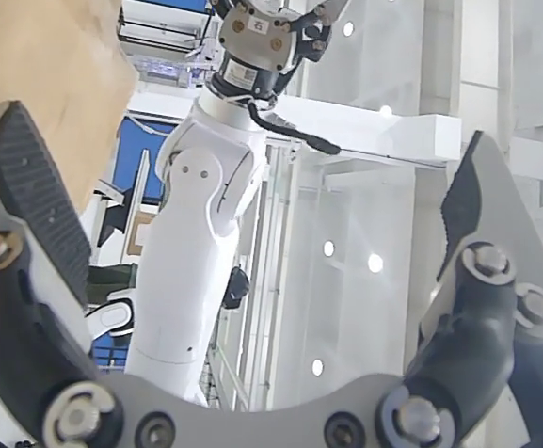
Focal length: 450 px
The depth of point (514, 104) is 197 in.
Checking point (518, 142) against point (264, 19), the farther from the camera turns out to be point (518, 142).
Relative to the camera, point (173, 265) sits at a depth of 18 in.
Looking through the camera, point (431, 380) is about 3 in away.
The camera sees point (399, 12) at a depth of 203 in.
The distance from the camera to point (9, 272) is 3 in.
